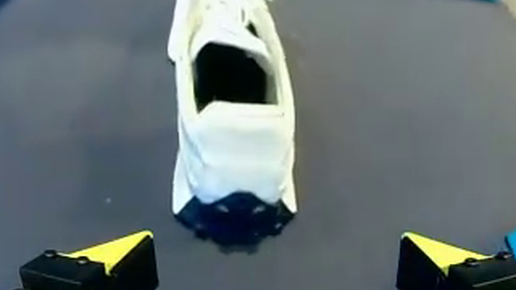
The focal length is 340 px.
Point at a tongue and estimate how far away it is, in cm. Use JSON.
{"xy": [221, 31], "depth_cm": 21.8}
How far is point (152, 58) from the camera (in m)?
0.335
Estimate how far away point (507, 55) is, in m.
0.440
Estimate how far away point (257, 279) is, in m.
0.220
